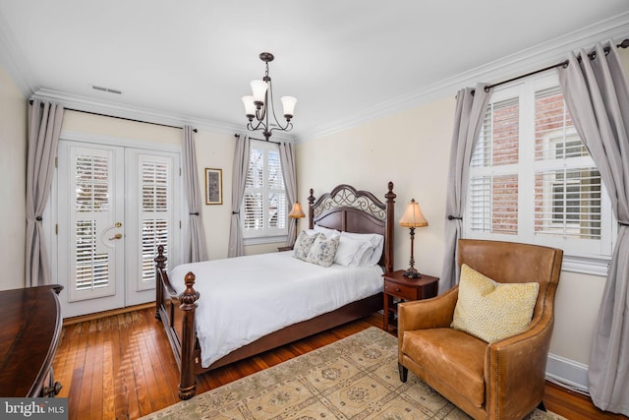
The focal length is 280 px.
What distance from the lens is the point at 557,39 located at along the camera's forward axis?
224cm

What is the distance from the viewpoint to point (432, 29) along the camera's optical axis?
2.14 m

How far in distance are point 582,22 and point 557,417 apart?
2.77 metres

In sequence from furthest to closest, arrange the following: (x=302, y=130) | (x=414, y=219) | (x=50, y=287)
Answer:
1. (x=302, y=130)
2. (x=414, y=219)
3. (x=50, y=287)

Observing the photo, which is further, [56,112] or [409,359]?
[56,112]

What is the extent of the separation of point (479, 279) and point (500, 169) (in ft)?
3.77

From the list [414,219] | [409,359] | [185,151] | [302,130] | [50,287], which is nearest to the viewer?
[50,287]

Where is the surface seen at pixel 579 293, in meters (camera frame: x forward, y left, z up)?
(2.21, -2.09, -0.66)

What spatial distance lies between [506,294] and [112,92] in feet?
14.5

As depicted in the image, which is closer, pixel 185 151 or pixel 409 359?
pixel 409 359

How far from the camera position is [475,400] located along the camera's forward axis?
1.61 m

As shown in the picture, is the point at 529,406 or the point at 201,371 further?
the point at 201,371

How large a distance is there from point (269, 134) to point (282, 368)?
2067 millimetres

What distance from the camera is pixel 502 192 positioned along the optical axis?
263cm

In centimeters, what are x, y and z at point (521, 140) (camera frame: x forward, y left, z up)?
(251, -185, 63)

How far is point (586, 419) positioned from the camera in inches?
72.6

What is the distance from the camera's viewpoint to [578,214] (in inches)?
87.0

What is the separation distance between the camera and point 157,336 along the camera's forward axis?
301 centimetres

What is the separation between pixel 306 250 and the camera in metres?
3.71

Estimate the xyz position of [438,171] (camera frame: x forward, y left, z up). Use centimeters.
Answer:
(309, -137, 42)

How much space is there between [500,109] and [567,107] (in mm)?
525

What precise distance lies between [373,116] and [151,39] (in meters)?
2.62

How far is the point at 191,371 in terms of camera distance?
6.79ft
